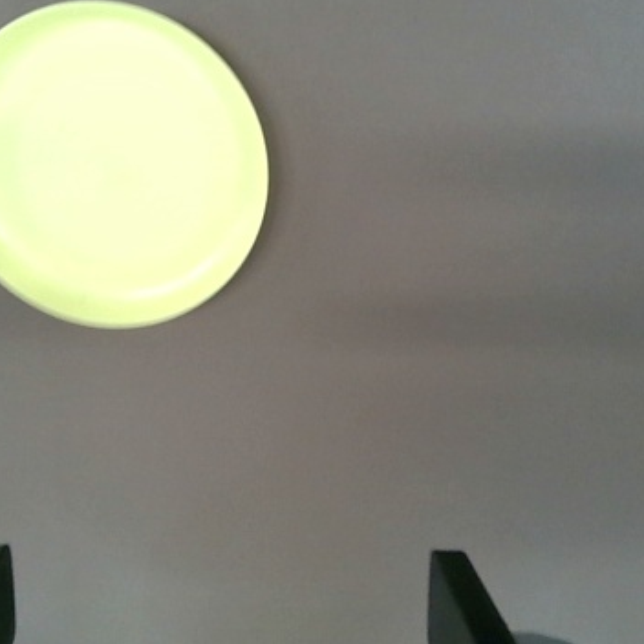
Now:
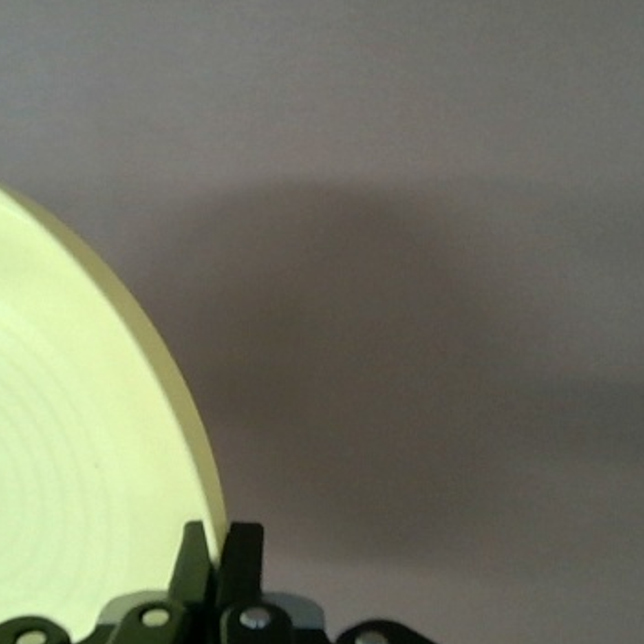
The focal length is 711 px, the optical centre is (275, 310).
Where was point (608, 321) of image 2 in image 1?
[436, 105]
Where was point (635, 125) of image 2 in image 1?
out of view
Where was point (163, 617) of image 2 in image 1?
on the gripper
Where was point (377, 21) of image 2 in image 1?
out of view
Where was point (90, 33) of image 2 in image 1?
out of view
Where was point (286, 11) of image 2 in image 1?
out of view
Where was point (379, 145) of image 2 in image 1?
out of view
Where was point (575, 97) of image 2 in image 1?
out of view
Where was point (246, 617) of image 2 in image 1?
on the gripper
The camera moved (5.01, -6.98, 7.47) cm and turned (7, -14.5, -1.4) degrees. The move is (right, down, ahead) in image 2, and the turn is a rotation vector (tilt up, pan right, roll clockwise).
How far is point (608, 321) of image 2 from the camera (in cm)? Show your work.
Match in image 1: (436, 105)
Lens distortion: small
Without the rotation = (436, 105) rotated by (-7, 14.5, 1.4) degrees = (638, 188)
Parallax in y = 188 - 321 = -133 px
Pixels from centre = 188 - 310 = -122 px
Depth = (focal length × move down - pixels from centre × move ahead) / parallax = (711 × (-6.98) - (-122) × 7.47) / (-133) = (-4962.78 - (-911.34)) / (-133) = -4051.44 / (-133) = 30.5 cm
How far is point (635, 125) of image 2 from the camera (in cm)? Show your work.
Match in image 1: out of view, so can't triangulate
Estimated depth ≈ 28.1 cm
